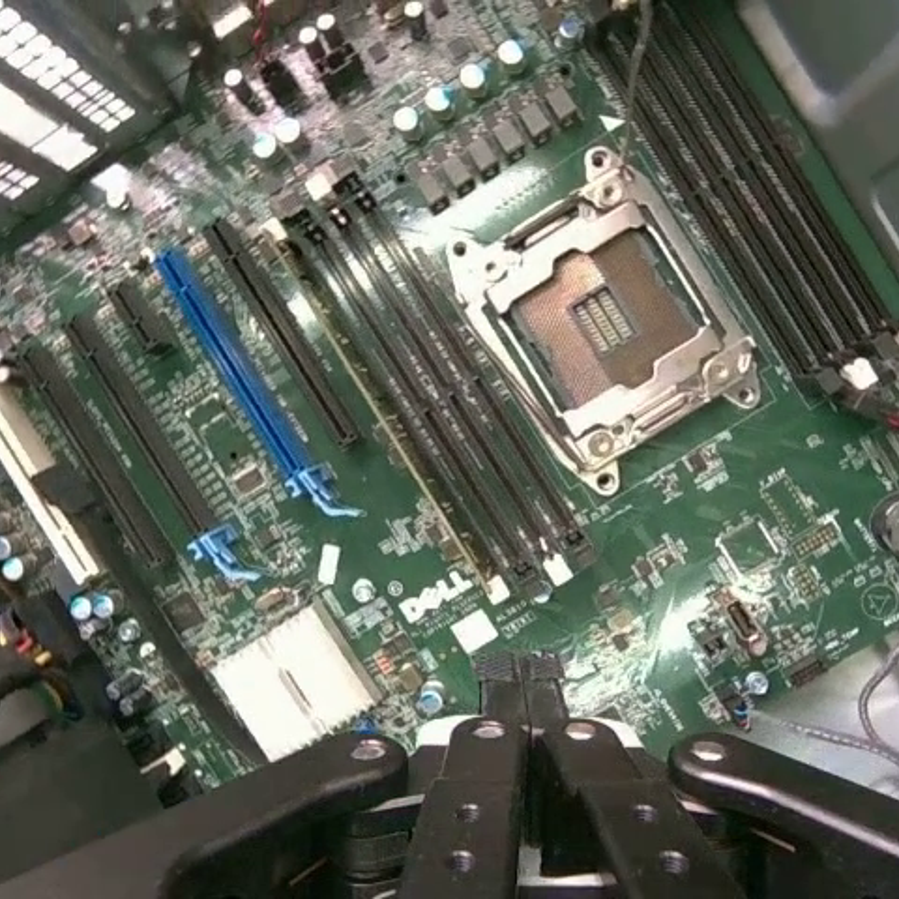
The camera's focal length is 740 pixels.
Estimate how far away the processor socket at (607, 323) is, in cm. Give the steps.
Actual span ~ 8.4 cm
Edges: (536, 216), (673, 422)
Apparent span = sqrt((673 - 536)**2 + (422 - 216)**2) = 247 px
Distance from the camera = focal length * actual span / apparent span = 740 * 8.4 / 247 = 25.2 cm
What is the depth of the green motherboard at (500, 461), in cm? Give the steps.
Actual span ~ 28.5 cm
Edges: (171, 124), (745, 712)
Apparent span = sqrt((745 - 171)**2 + (712 - 124)**2) = 822 px
Distance from the camera = focal length * actual span / apparent span = 740 * 28.5 / 822 = 25.7 cm
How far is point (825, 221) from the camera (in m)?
0.244
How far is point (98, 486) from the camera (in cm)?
25.8
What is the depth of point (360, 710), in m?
0.258
